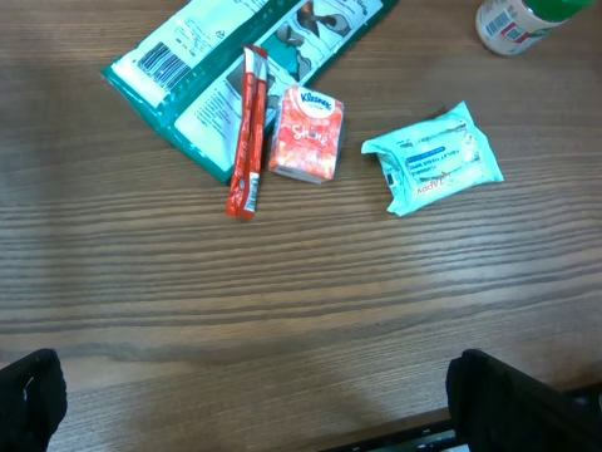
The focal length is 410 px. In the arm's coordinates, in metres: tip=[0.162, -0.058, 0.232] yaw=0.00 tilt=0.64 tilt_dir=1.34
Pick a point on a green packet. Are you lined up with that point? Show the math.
Green packet: at (176, 75)
Spot straight below the gripper: (208, 314)
Gap right in the picture ~ -0.035 m
Gap up in the picture ~ 0.199 m
Picture right, in the arm's axes = (cos(yaw), sin(yaw)) = (cos(0.00), sin(0.00)) = (1.000, 0.000)
Picture up, in the arm's axes = (-sin(yaw), cos(yaw)) = (0.000, 1.000)
Move = gap right * picture right + gap up * picture up = -0.035 * (1.000, 0.000) + 0.199 * (0.000, 1.000) = (-0.035, 0.199) m
Goal = tip + move = (0.162, -0.058) + (-0.035, 0.199) = (0.127, 0.141) m
Distance to move = sqrt((-0.035)**2 + 0.199**2) = 0.202 m
Lined up (within 0.02 m)? 0.202 >= 0.02, so no
